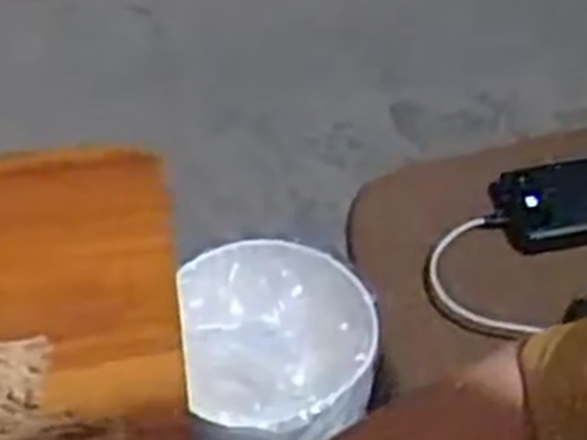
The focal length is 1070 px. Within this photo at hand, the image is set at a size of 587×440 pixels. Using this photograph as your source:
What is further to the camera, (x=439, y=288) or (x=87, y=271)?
(x=439, y=288)

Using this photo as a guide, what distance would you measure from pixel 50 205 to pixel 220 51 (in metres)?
1.14

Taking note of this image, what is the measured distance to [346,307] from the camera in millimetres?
821

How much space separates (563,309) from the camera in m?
0.86

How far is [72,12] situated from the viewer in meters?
1.66

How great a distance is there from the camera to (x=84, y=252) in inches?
19.77

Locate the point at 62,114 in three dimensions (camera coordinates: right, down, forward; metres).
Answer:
(-0.364, -0.166, 1.679)

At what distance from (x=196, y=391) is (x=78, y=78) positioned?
973 millimetres

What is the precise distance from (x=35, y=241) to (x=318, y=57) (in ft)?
3.83

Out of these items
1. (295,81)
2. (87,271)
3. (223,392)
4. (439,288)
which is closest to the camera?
(87,271)

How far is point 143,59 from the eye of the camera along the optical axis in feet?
5.30

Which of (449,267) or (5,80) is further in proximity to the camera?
(5,80)

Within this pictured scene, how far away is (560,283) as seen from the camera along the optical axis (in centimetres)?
86.6

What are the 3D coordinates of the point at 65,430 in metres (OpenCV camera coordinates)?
(-0.087, 0.080, 0.407)

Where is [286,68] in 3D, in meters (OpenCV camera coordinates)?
(-0.010, -0.230, 1.617)

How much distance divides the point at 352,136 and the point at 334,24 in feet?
0.74

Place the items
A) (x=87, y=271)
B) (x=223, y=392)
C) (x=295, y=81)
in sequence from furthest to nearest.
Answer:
(x=295, y=81)
(x=223, y=392)
(x=87, y=271)

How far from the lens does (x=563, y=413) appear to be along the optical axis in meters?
0.37

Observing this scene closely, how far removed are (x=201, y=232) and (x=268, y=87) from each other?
0.28 meters

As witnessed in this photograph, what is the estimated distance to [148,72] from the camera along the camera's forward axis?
5.267 ft

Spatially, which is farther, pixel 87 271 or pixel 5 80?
pixel 5 80

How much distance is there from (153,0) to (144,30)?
71 millimetres

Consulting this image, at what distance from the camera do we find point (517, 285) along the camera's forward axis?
33.97 inches
